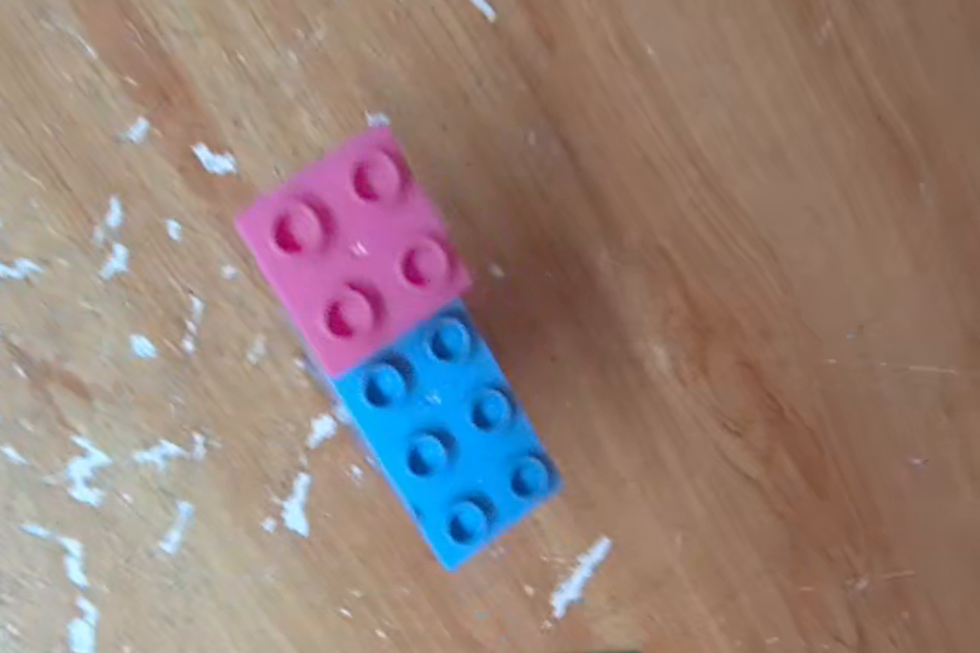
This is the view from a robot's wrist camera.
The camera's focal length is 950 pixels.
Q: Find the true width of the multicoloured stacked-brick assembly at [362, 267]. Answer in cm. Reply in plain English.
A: For the multicoloured stacked-brick assembly at [362, 267], the width is 3.0 cm.
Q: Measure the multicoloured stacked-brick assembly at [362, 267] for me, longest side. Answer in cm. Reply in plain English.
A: The actual length of the multicoloured stacked-brick assembly at [362, 267] is close to 8.0 cm.
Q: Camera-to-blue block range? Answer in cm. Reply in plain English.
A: The distance from the camera to the blue block is 19.5 cm.
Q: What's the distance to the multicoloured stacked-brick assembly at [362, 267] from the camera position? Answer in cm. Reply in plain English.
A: The z-distance from the camera to the multicoloured stacked-brick assembly at [362, 267] is 17.0 cm.
